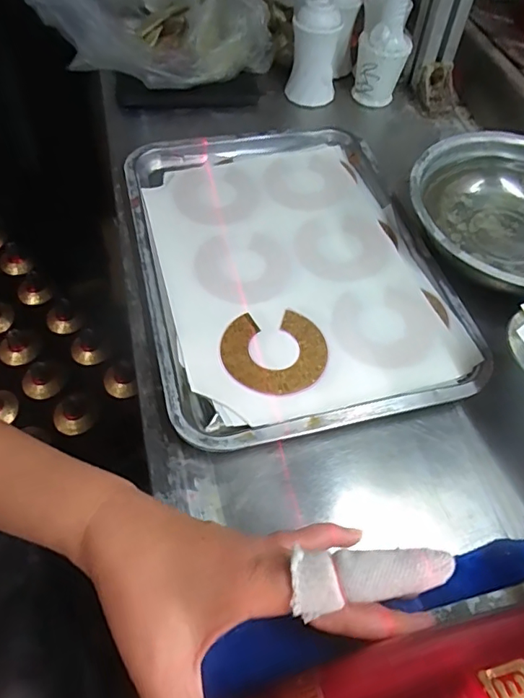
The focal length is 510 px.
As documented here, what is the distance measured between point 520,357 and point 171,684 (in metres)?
0.290

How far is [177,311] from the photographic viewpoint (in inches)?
16.73

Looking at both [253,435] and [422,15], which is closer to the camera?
[253,435]

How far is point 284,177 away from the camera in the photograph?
529 mm

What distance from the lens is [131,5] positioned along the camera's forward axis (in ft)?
2.154

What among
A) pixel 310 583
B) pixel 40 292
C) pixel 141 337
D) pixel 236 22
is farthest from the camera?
pixel 40 292

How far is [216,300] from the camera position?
1.424ft

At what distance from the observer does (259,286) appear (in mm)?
443

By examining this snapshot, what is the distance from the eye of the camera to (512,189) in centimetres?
51.1

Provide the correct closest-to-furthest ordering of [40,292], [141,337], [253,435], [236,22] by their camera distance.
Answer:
[253,435] → [141,337] → [236,22] → [40,292]

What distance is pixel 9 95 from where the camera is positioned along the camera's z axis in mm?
859

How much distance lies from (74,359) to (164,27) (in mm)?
555

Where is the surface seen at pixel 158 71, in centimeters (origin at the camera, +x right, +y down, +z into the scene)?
(-11.9, -31.9, 58.0)

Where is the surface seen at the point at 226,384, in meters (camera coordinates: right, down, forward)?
(-0.027, 0.027, 0.384)

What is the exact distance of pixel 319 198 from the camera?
1.688ft

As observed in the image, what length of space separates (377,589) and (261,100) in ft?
1.874

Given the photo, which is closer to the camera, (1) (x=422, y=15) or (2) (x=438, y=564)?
(2) (x=438, y=564)

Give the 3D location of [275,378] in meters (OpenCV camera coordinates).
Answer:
(0.010, 0.023, 0.394)

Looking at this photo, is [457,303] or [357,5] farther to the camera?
[357,5]

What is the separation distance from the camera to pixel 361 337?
0.419 m

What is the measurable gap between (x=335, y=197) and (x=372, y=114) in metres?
0.193

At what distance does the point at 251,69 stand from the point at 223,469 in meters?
0.504

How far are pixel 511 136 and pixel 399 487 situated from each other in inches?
15.26
